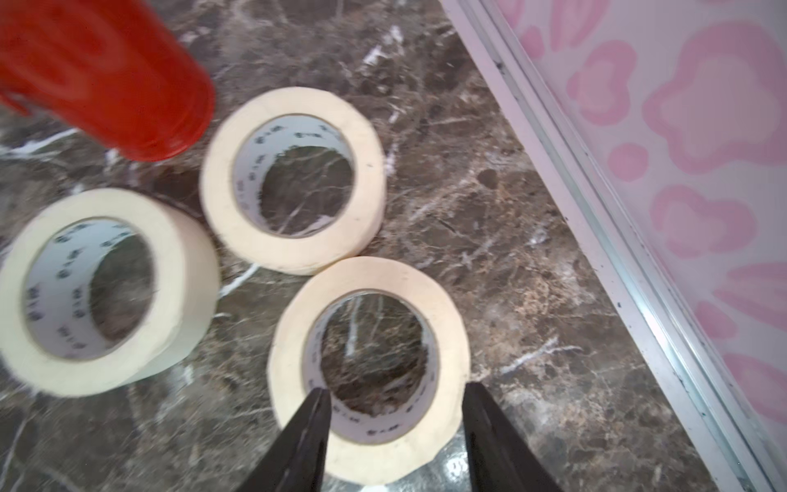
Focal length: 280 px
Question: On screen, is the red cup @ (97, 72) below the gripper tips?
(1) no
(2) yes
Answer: (1) no

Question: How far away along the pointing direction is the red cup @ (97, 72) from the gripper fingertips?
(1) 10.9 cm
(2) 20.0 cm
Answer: (1) 10.9 cm

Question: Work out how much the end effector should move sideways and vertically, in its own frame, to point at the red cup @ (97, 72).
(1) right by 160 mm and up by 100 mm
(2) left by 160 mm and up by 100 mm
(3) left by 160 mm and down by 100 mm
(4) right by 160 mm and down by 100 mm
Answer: (2) left by 160 mm and up by 100 mm

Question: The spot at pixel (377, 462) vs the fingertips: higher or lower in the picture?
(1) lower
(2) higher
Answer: (1) lower

